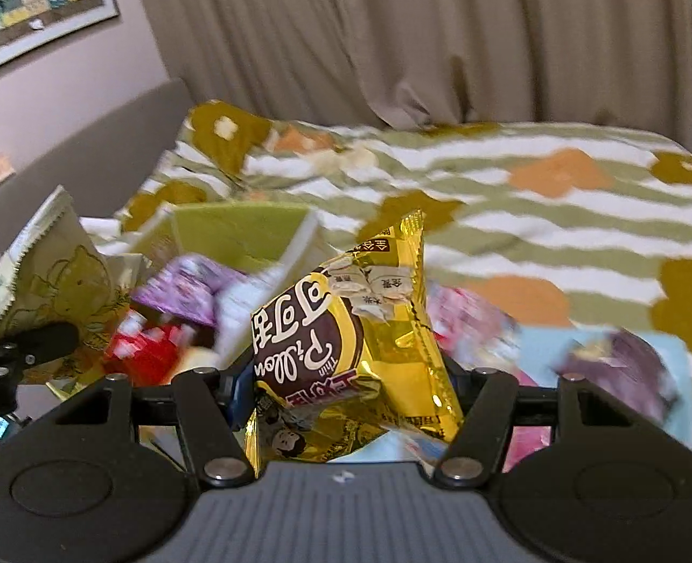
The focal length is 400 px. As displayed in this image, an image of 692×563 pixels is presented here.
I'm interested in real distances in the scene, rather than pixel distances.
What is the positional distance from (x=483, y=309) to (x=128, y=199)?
4.505ft

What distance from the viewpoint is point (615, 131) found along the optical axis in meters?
0.979

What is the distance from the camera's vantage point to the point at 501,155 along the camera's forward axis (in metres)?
0.983

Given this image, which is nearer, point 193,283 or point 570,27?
point 193,283

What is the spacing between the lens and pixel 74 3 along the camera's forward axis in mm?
986

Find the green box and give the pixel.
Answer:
(234,235)

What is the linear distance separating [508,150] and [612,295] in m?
0.555

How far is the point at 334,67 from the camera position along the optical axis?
1331 millimetres

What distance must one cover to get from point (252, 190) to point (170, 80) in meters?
0.877

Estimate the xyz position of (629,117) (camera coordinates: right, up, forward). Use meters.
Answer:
(0.955, 0.529, 1.013)

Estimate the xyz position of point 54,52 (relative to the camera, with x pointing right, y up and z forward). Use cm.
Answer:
(-107.2, 81.8, 99.1)

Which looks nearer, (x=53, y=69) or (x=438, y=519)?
(x=438, y=519)

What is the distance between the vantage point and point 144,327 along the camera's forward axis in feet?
1.372

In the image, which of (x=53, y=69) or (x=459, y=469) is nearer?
(x=459, y=469)

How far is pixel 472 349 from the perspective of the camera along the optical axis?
311 millimetres

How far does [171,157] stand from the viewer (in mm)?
1383

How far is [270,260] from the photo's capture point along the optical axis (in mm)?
505

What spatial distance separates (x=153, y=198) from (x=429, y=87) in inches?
38.88
